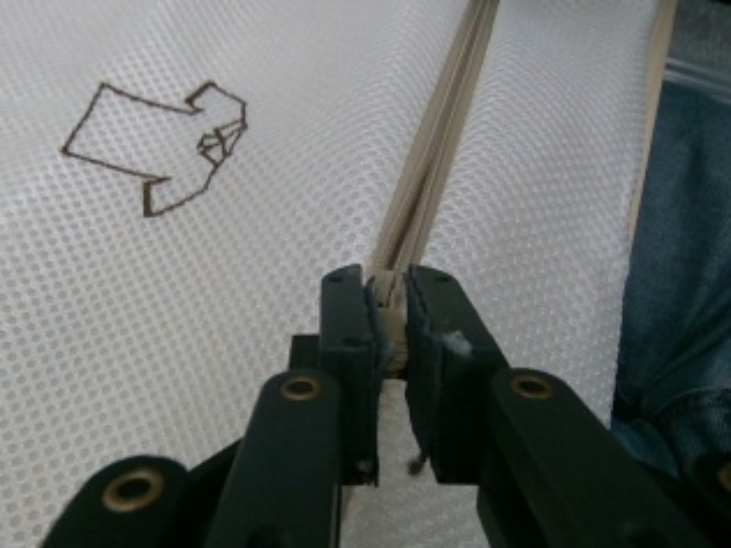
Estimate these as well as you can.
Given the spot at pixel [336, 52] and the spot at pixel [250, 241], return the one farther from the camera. the spot at pixel [336, 52]
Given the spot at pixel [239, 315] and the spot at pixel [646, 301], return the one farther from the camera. the spot at pixel [646, 301]
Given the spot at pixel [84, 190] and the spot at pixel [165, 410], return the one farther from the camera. the spot at pixel [84, 190]
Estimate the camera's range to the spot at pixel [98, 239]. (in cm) about 16.8 cm
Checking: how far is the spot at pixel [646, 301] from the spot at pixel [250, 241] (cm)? about 20.5 cm
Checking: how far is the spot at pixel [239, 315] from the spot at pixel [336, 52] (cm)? about 12.6 cm
